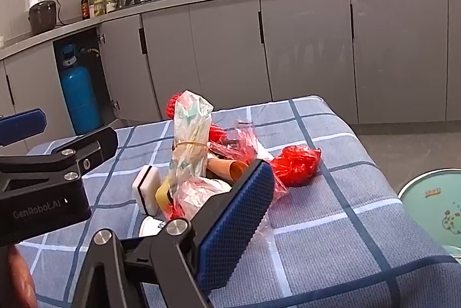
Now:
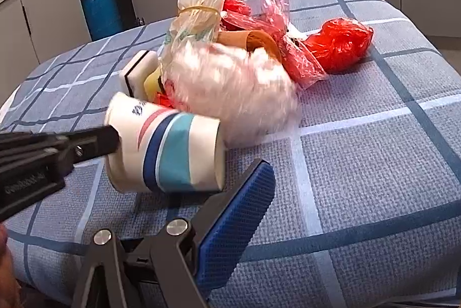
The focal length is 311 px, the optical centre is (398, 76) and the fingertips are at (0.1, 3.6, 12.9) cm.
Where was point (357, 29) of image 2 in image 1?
[307, 155]
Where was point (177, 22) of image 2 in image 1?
[177, 152]
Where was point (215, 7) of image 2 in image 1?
[203, 142]
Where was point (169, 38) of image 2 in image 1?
[168, 159]
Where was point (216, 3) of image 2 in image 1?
[204, 139]
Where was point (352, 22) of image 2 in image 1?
[303, 147]
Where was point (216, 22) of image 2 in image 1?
[205, 153]
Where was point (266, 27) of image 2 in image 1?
[242, 156]
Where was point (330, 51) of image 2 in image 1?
[289, 170]
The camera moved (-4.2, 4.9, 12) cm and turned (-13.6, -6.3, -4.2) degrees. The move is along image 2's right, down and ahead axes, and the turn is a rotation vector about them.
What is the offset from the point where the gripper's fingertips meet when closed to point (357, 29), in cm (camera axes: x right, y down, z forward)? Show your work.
Match in image 1: (307, 155)
Lens distortion: too large to triangulate
Depth by eye ≈ 31.8 cm
Right of the camera = (x - centre x) × depth / focal length = (357 - 398) × 31.8 / 311 = -4.2 cm
Down from the camera = (y - centre y) × depth / focal length = (29 - 76) × 31.8 / 311 = -4.8 cm
Offset = (right, down, depth) - fingertips = (-4.2, -4.8, 31.8) - (0.1, 3.6, 12.9) = (-4.3, -8.4, 18.9) cm
Between the fingers? no
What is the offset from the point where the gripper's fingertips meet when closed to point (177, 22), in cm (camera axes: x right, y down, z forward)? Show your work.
Match in image 1: (177, 152)
Lens distortion: too large to triangulate
Depth by eye ≈ 23.8 cm
Right of the camera ≈ -21.1 cm
Down from the camera ≈ -5.1 cm
Offset = (right, down, depth) - fingertips = (-21.1, -5.1, 23.8) - (0.1, 3.6, 12.9) = (-21.2, -8.7, 10.9) cm
Between the fingers? no
